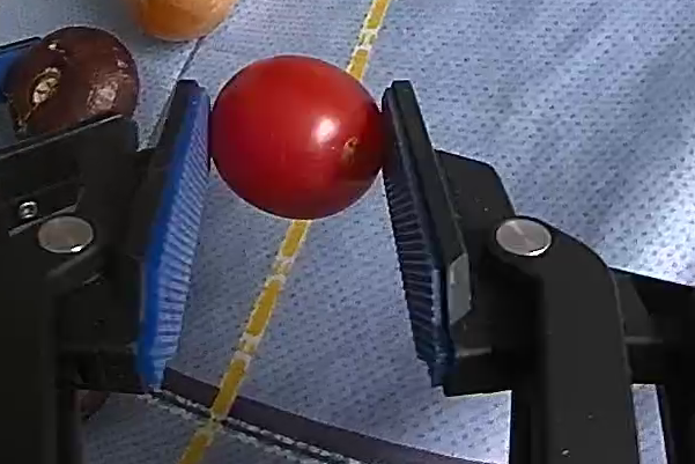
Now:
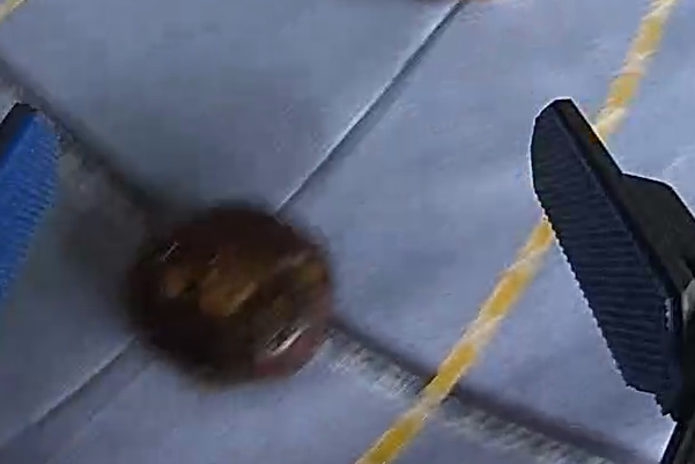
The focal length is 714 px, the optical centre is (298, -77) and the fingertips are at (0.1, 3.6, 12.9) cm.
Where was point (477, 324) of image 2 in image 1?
[244, 341]
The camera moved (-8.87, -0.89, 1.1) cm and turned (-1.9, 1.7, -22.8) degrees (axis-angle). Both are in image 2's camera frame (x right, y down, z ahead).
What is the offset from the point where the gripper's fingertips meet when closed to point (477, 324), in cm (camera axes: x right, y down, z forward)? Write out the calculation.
In image 1: (244, 341)
Lens distortion: too large to triangulate
Estimated depth ≈ 13.1 cm
Right of the camera ≈ 3.8 cm
Down from the camera ≈ 8.5 cm
Offset = (right, down, depth) - fingertips = (3.8, 8.5, 13.1) - (0.1, 3.6, 12.9) = (3.7, 4.9, 0.2) cm
Would closing now pinch that exact spot? no
